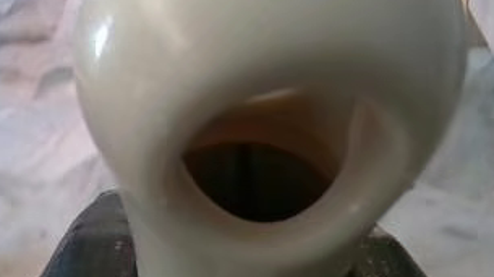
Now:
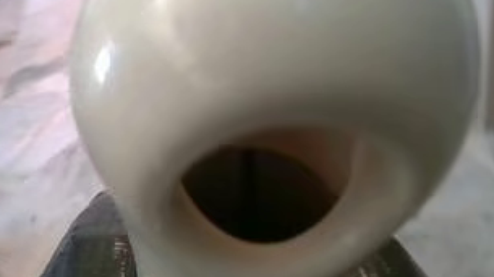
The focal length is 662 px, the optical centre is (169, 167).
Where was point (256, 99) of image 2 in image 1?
moved
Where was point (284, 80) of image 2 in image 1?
moved
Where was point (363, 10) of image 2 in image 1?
moved
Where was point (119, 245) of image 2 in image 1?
on the gripper
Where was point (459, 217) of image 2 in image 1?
out of view
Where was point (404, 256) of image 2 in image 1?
on the gripper
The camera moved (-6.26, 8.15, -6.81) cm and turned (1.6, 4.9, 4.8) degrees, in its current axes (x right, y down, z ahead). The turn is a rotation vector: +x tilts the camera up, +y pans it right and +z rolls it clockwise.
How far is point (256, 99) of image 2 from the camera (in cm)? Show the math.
Same point in image 1: it moved, so can't triangulate
Estimated depth ≈ 6.2 cm
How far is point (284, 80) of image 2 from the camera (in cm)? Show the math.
Same point in image 1: it moved, so can't triangulate
Estimated depth ≈ 6.0 cm
